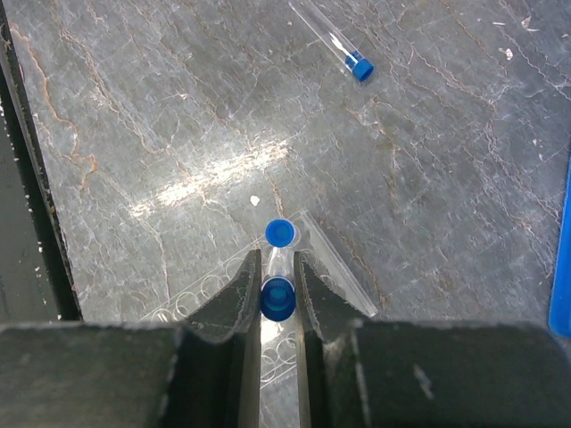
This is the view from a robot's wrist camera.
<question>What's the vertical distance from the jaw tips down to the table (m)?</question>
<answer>0.094 meters</answer>
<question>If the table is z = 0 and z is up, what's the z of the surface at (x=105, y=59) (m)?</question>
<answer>0.000 meters</answer>
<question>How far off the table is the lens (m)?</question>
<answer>0.243 meters</answer>
